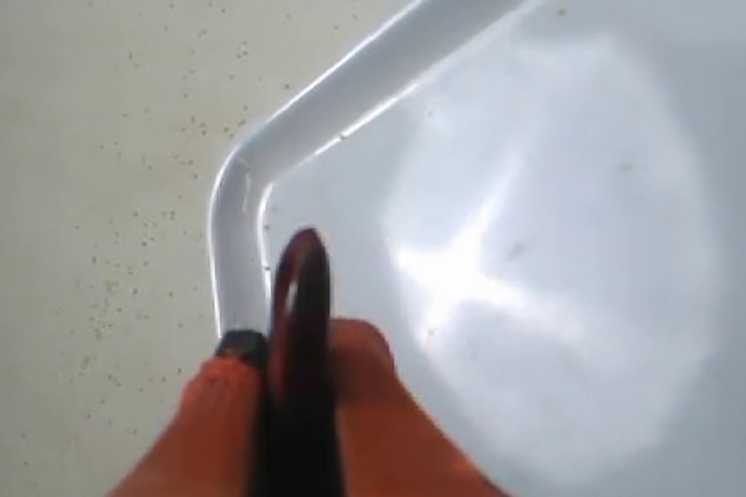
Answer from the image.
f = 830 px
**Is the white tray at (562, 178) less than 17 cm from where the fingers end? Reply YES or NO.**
YES

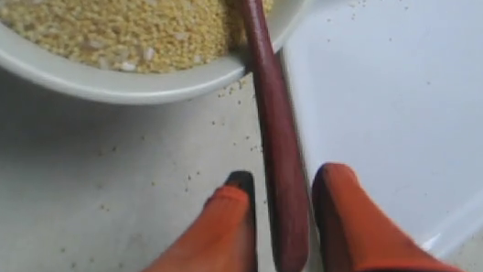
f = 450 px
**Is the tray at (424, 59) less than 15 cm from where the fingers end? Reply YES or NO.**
NO

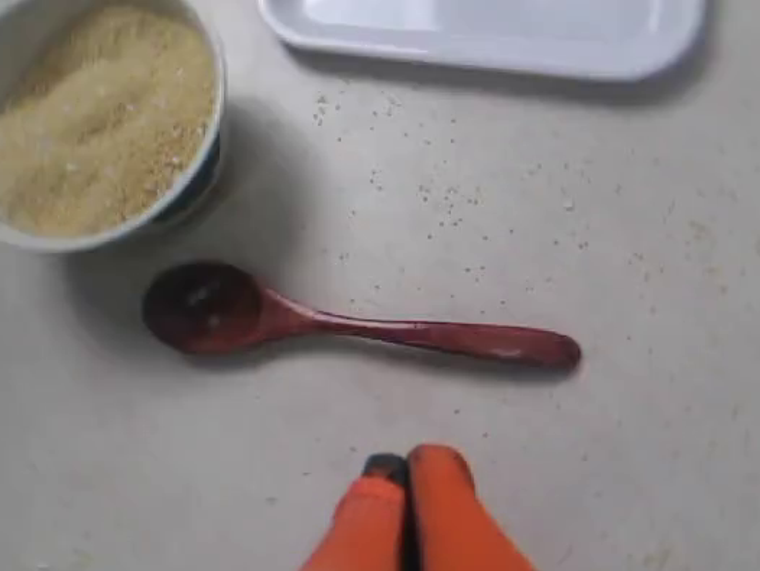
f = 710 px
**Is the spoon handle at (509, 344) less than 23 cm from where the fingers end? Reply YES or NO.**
YES

